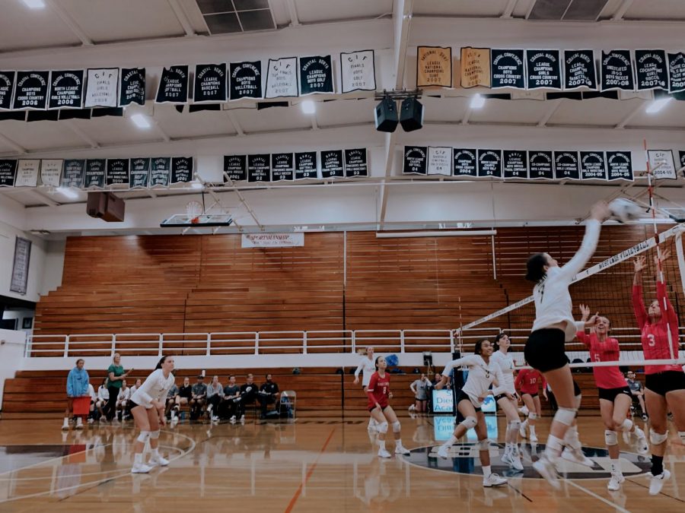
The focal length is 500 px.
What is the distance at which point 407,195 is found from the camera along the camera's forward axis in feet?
66.5

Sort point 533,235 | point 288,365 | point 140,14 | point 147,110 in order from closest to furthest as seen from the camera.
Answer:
1. point 140,14
2. point 147,110
3. point 288,365
4. point 533,235

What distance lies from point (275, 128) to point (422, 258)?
8504mm

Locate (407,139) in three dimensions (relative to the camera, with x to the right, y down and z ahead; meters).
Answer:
(2.23, -4.02, 17.25)

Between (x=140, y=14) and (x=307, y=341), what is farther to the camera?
(x=307, y=341)

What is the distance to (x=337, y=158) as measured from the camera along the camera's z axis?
643 inches

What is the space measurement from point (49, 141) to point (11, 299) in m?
8.71

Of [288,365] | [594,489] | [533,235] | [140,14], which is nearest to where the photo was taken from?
[594,489]

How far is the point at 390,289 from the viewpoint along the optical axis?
68.5ft

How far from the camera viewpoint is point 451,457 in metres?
8.43

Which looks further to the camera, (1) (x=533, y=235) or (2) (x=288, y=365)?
(1) (x=533, y=235)

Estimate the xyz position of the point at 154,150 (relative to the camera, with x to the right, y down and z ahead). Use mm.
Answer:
(-6500, -3665, 17406)

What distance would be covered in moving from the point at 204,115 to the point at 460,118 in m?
8.37

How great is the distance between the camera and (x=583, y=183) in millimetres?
20062

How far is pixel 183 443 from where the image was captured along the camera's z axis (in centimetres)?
1062

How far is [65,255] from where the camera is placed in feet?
73.7

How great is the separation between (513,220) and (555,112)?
4.82 meters

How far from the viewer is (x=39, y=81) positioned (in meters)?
11.9

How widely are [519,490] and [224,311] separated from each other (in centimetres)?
1600

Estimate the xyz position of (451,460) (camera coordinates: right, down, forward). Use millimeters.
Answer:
(1771, 3308, 8148)

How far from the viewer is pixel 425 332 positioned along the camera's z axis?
19734mm

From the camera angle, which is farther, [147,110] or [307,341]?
[307,341]

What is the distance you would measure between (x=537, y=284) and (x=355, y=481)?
3890mm
